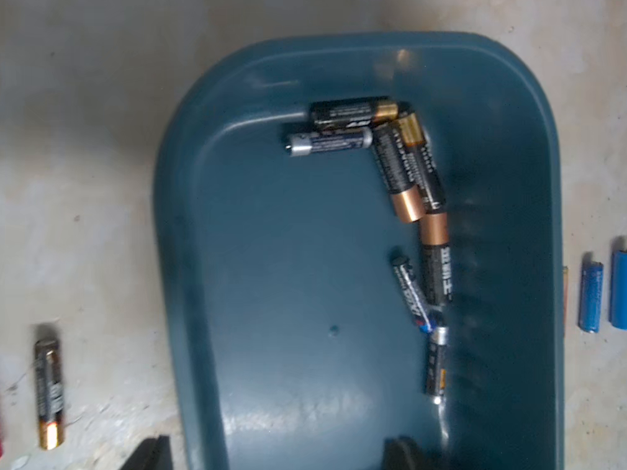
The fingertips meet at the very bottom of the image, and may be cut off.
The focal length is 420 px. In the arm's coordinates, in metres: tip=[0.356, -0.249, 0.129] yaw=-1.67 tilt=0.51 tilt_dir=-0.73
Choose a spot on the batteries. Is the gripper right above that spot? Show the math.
Batteries: pixel (405, 176)
Going straight down, the gripper lands at: (216, 320)
Error right in the picture ≈ 0.094 m
Error up in the picture ≈ 0.065 m
Picture right, in the arm's axes = (cos(yaw), sin(yaw)) = (cos(-1.67), sin(-1.67)) = (-0.099, -0.995)
Picture up, in the arm's axes = (-sin(yaw), cos(yaw)) = (0.995, -0.099)
Move = error right * picture right + error up * picture up = 0.094 * (-0.099, -0.995) + 0.065 * (0.995, -0.099) = (0.055, -0.100) m
Target = tip + move = (0.356, -0.249) + (0.055, -0.100) = (0.411, -0.349) m
Distance to move = sqrt(0.055^2 + (-0.100)^2) = 0.114 m
Lined up (within 0.02 m)? 0.114 >= 0.02, so no
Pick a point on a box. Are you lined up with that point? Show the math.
Box: pixel (518, 182)
Going straight down, the gripper lands at: (216, 320)
Error right in the picture ≈ 0.131 m
Error up in the picture ≈ 0.061 m
Picture right, in the arm's axes = (cos(yaw), sin(yaw)) = (cos(-1.67), sin(-1.67)) = (-0.099, -0.995)
Picture up, in the arm's axes = (-sin(yaw), cos(yaw)) = (0.995, -0.099)
Move = error right * picture right + error up * picture up = 0.131 * (-0.099, -0.995) + 0.061 * (0.995, -0.099) = (0.048, -0.136) m
Target = tip + move = (0.356, -0.249) + (0.048, -0.136) = (0.404, -0.385) m
Distance to move = sqrt(0.048^2 + (-0.136)^2) = 0.144 m
Lined up (within 0.02 m)? 0.144 >= 0.02, so no
